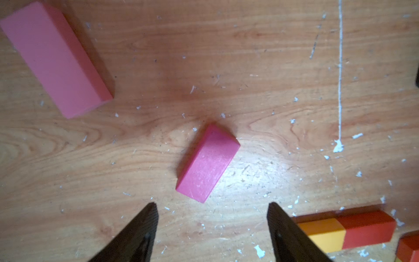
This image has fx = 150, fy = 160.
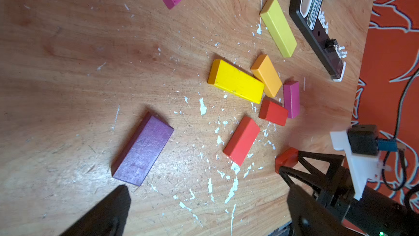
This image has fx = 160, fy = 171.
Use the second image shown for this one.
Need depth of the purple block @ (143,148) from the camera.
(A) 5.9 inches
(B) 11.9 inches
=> A
